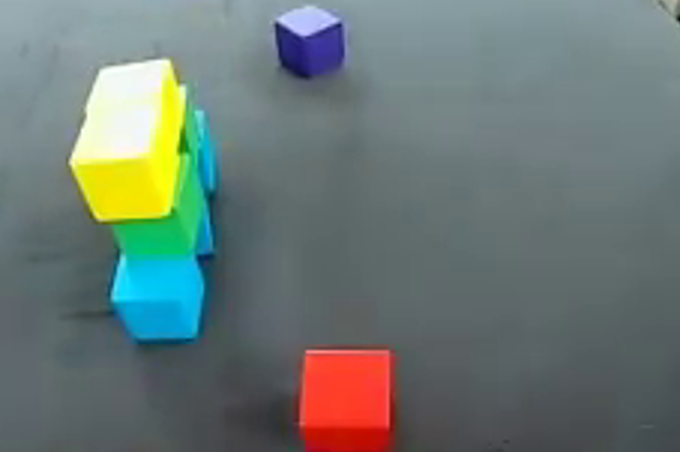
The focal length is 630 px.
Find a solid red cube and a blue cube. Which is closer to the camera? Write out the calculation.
Solid red cube: at (345, 414), depth ≈ 21.3 cm
Blue cube: at (154, 291), depth ≈ 24.1 cm
Comparison: 21.3 < 24.1
Closer: solid red cube
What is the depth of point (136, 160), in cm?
20.5
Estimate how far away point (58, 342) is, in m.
0.26
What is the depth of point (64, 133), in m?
0.35
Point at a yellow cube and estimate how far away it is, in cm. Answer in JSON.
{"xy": [127, 145], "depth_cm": 20.8}
